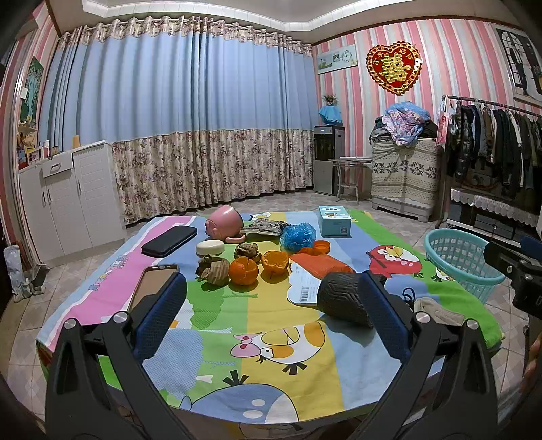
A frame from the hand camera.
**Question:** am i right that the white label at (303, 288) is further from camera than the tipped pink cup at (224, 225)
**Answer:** No

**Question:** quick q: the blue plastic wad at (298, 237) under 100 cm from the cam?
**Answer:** Yes

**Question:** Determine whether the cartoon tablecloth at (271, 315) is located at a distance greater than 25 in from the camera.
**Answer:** No

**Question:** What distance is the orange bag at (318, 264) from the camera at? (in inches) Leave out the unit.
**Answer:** 12.9

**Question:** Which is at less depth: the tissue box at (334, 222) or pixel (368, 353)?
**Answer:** pixel (368, 353)

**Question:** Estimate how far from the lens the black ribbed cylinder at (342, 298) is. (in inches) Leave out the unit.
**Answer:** 8.4

